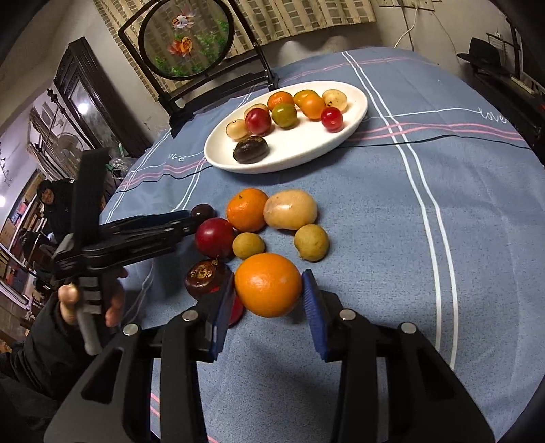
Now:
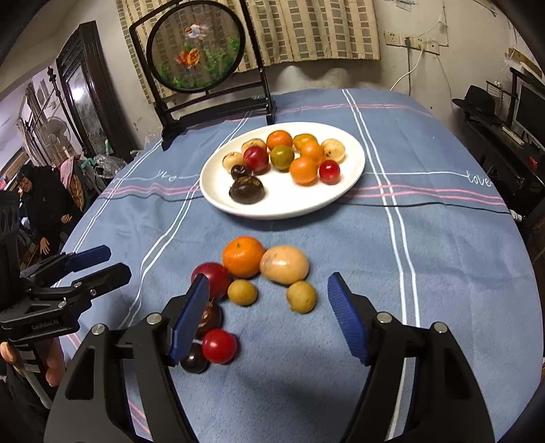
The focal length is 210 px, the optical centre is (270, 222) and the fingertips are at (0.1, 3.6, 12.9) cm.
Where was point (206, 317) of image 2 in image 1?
[210, 275]
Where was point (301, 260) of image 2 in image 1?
[306, 200]
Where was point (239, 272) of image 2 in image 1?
[244, 225]
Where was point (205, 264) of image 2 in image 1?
[208, 221]
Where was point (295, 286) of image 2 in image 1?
[302, 230]
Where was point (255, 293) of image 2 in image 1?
[263, 246]
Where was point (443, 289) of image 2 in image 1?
[474, 224]
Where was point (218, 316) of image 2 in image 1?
[224, 274]
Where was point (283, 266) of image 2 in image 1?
[287, 209]
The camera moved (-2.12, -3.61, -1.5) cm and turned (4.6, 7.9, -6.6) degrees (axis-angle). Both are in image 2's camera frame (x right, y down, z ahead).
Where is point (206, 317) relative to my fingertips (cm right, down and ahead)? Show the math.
In image 1: (210, 275)
Lens distortion: too large to triangulate
Depth by eye ~ 17.4 cm
Right of the camera ~ -5.9 cm
Down from the camera ~ 8.7 cm
From the fingertips = (right, down, depth) - fingertips = (-5.9, 8.7, 17.4) - (0.1, 3.6, 12.9) = (-6.0, 5.1, 4.5) cm
If I closed now, would that point be between the fingertips? no
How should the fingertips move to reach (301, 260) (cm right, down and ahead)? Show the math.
In image 1: (306, 200)
Lens distortion: small
With the camera's turn undone = (306, 200) rotated by (-4.6, -7.9, 6.6) degrees = (278, 220)
Parallax in y = 220 - 260 = -40 px
Pixels from centre = 220 - 222 = -2 px
Depth = (focal length * move down - pixels from centre * move ahead) / parallax = (210 * (-3.61) - (-2) * (-1.5)) / (-40) = (-758.1 - 3) / (-40) = -761.1 / (-40) = 19.0 cm
Right of the camera = (x - centre x) * depth / focal length = (301 - 270) * 19.0 / 210 = 2.8 cm
Down from the camera = (y - centre y) * depth / focal length = (260 - 222) * 19.0 / 210 = 3.4 cm
From the fingertips = (right, down, depth) - fingertips = (2.8, 3.4, 19.0) - (0.1, 3.6, 12.9) = (2.7, -0.2, 6.1) cm
If I closed now, would that point be between the fingertips? no
